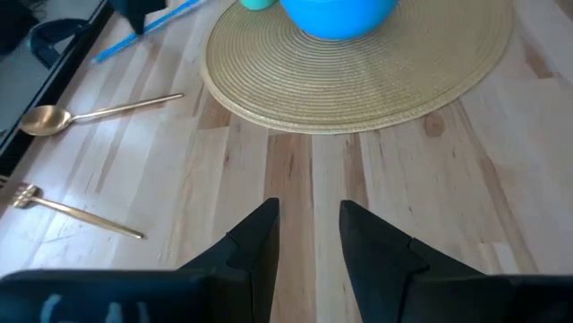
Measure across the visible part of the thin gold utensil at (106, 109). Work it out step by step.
Real size: about 20.4 cm
Opposite edges: (21, 124), (177, 98)
Apparent size = sqrt((177 - 21)^2 + (124 - 98)^2) = 158 px
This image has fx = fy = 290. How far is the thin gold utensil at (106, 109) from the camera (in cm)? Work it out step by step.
Depth = focal length * real size / apparent size = 290 * 20.4 / 158 = 37.4 cm
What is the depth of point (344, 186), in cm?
24.4
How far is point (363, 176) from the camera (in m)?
0.245
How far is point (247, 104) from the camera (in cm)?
32.1
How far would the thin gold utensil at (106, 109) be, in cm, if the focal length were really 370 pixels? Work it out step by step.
Depth = focal length * real size / apparent size = 370 * 20.4 / 158 = 47.8 cm
